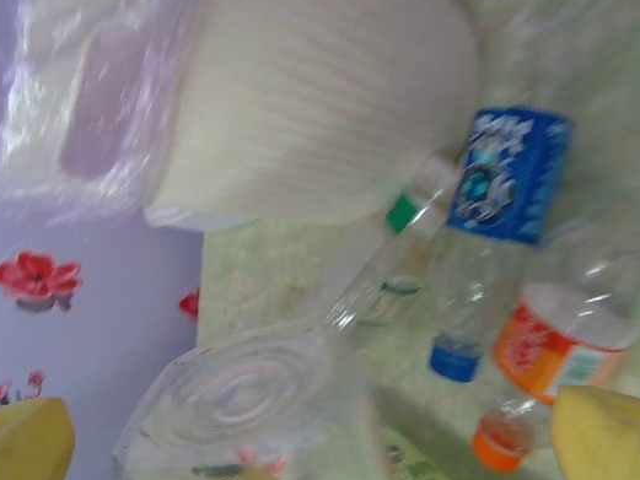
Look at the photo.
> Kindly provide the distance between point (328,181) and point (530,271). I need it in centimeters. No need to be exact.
14
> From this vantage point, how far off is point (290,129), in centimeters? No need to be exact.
28
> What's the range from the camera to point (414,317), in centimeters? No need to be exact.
39
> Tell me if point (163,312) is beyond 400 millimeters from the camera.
Yep
